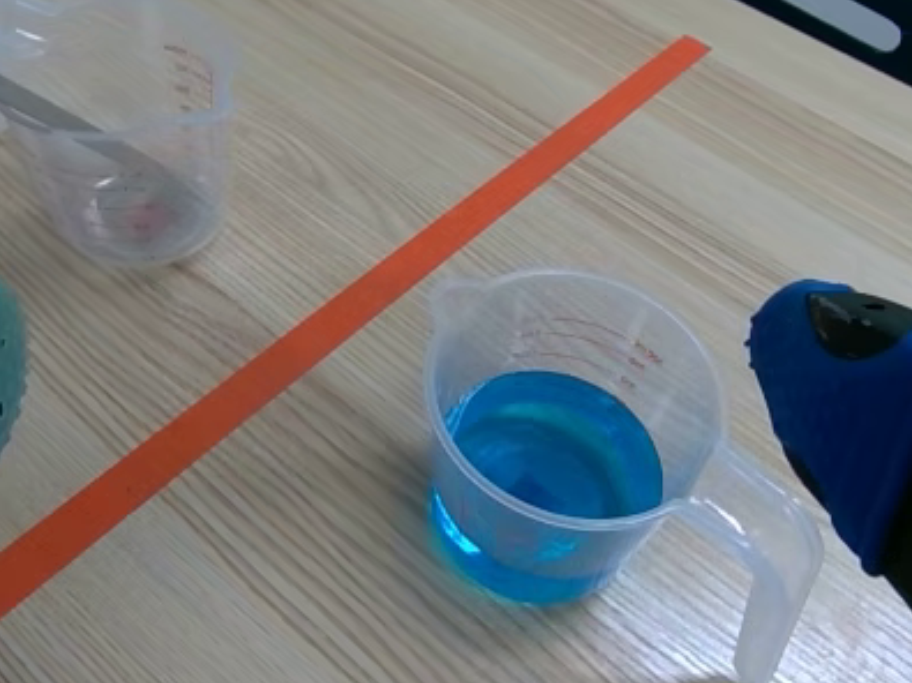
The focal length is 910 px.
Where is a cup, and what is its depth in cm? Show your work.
Pixel: (576, 398)
Edge pixels: (559, 600), (673, 315)
Span in the image = √((673 - 559)² + (600 - 315)²) = 307 px
Physical span ≈ 10.5 cm
Distance from the camera = focal length · physical span / span in the image = 910 · 10.5 / 307 = 31.1 cm
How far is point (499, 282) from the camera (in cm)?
30.3
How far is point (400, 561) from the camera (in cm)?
32.6
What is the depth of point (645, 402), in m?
0.321
